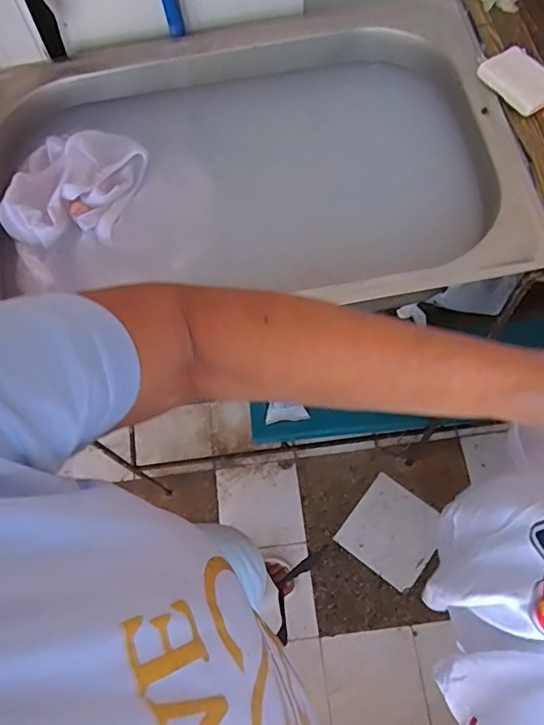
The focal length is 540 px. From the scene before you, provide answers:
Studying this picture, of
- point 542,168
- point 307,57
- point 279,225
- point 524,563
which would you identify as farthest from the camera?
point 279,225

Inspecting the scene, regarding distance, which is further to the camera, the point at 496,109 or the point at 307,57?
the point at 307,57

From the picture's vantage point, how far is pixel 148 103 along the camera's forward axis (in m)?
0.698

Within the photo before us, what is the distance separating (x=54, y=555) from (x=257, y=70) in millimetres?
657

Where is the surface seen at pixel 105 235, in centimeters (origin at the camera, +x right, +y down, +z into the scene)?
(-19.2, -14.6, 62.5)

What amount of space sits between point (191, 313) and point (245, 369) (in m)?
0.043

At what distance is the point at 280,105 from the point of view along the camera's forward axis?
70.4 cm

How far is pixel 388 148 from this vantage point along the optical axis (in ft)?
2.366

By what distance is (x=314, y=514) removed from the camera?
1238mm

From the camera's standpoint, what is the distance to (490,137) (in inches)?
23.38

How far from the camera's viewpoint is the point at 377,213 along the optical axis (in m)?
0.772

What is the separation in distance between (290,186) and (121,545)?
658 mm

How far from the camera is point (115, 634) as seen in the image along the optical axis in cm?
17.5

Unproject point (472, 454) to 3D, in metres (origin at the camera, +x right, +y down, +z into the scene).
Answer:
(0.475, 0.218, 1.260)

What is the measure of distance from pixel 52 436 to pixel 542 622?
1.321ft

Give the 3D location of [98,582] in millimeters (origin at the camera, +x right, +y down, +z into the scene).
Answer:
(-61, 78, 186)

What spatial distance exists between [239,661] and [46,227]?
1.751 feet

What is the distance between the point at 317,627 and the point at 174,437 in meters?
0.557

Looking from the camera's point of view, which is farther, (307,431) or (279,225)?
(307,431)

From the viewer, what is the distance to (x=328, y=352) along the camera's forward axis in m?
0.286

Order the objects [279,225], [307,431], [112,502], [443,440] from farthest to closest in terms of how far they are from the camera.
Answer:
1. [443,440]
2. [307,431]
3. [279,225]
4. [112,502]

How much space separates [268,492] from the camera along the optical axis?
1.274 meters

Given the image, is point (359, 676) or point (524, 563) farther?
point (359, 676)
